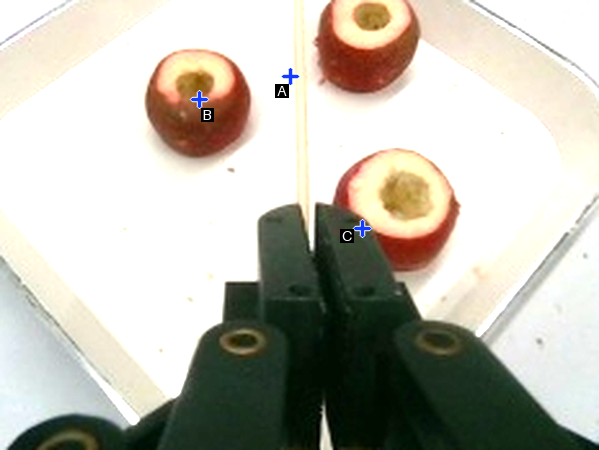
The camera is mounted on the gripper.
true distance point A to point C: 97 mm.
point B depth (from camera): 149 mm.
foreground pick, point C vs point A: Point C.
